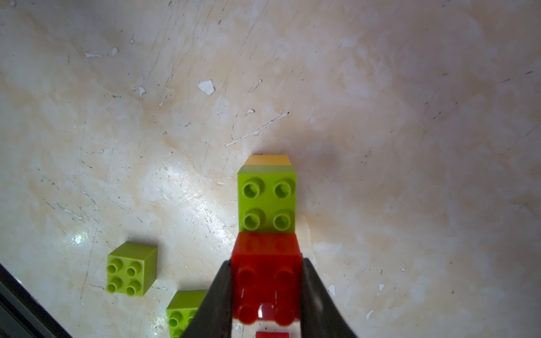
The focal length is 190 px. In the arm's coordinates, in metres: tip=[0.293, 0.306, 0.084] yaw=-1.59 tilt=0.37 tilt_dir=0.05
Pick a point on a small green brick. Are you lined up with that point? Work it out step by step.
Small green brick: pixel (132, 261)
Where the gripper would land: (265, 270)
Offset right in the picture ≈ -0.111 m
Offset up in the picture ≈ -0.033 m (measured parallel to the ground, though from here the point appears above the landing spot)
Picture right, in the arm's axes = (cos(yaw), sin(yaw)) = (cos(-1.59), sin(-1.59)) = (-0.019, -1.000)
Picture up, in the arm's axes = (-sin(yaw), cos(yaw)) = (1.000, -0.019)
Move = offset right × picture right + offset up × picture up = -0.111 × (-0.019, -1.000) + (-0.033) × (1.000, -0.019) = (-0.031, 0.112) m
New position = tip + move = (0.293, 0.306) + (-0.031, 0.112) = (0.262, 0.418) m
Distance to move = √((-0.031)² + 0.112²) = 0.116 m
Lined up (within 0.02 m)? 0.116 ≥ 0.02, so no
